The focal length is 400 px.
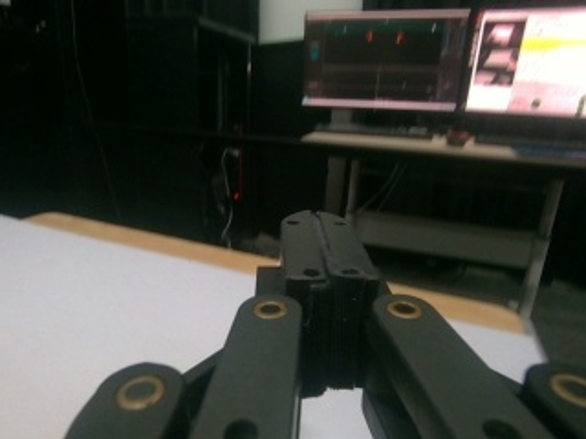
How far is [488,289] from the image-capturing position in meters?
2.063

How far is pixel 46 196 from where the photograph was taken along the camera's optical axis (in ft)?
4.467

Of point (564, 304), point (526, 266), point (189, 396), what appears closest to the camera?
point (189, 396)

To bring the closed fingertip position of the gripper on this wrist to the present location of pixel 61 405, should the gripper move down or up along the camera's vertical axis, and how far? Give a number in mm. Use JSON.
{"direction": "down", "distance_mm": 128}

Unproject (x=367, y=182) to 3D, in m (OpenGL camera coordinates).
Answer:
(0.395, 0.202, -2.175)

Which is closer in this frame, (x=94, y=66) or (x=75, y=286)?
(x=75, y=286)

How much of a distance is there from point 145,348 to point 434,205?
1966 millimetres

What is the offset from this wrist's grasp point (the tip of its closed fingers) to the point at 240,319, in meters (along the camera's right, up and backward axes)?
(-0.011, -0.011, 0.044)

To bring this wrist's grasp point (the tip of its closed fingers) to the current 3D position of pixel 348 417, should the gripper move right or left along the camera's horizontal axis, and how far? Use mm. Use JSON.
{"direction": "right", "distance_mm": 38}

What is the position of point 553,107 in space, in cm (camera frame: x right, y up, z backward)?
(94.3, 40.9, -149.4)

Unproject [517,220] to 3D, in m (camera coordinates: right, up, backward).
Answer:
(1.081, -0.004, -1.987)

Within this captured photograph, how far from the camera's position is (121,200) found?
65.82 inches

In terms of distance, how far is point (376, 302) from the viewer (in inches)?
2.87

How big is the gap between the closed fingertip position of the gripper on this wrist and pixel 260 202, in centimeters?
227.6

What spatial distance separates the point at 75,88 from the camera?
4.455ft

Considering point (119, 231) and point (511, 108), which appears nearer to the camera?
point (119, 231)

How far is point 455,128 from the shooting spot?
1669mm

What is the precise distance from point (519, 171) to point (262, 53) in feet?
5.058

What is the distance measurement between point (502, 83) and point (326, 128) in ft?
2.207

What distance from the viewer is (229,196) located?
7.395ft

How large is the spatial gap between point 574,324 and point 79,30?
7.587ft

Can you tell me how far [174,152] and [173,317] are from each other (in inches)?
54.49

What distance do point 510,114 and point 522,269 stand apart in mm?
931

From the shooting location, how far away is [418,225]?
193.2 centimetres

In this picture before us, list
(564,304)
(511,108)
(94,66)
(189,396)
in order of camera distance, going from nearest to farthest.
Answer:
(189,396) < (94,66) < (511,108) < (564,304)

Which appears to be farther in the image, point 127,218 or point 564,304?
point 564,304

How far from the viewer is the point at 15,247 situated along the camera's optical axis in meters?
0.539
